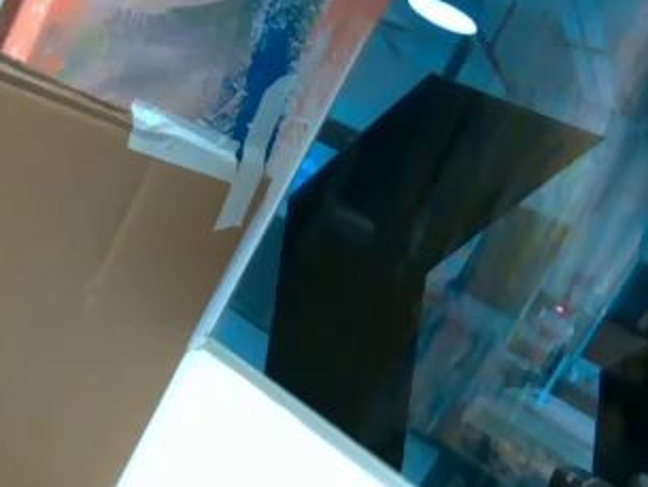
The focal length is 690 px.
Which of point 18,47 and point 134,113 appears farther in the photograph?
point 134,113

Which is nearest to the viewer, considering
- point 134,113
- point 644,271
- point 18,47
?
point 18,47

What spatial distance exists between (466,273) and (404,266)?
2.77 inches

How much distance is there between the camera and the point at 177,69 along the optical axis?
65.2 centimetres

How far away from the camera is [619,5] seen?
778mm

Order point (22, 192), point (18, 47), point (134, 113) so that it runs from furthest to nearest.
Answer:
point (134, 113) > point (22, 192) > point (18, 47)

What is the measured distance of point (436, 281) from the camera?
2.687 feet

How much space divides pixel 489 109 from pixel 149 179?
1.294 feet

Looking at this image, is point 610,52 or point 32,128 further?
point 610,52

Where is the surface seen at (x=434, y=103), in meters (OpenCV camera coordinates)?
(0.125, -0.165, 0.852)

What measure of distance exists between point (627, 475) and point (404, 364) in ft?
0.79

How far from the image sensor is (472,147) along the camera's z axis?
825 mm

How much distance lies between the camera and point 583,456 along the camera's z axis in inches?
28.98

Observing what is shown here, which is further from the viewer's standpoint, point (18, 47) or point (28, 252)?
point (28, 252)

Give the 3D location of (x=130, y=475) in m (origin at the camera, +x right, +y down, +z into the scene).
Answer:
(-0.265, 0.319, 0.910)

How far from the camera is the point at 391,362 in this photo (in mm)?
826

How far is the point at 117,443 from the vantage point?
0.85m

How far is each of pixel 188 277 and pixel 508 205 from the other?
371mm

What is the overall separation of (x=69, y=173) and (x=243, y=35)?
23.7cm

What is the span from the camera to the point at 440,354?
0.81 meters

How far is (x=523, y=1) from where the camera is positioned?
82.2 centimetres

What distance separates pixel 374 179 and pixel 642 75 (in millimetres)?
293

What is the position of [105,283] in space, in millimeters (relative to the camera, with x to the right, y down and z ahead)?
(-229, 42, 694)
